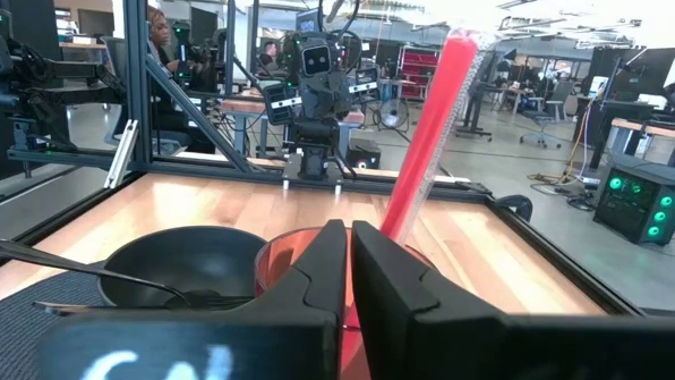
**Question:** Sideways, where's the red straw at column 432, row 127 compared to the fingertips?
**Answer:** right 16 millimetres

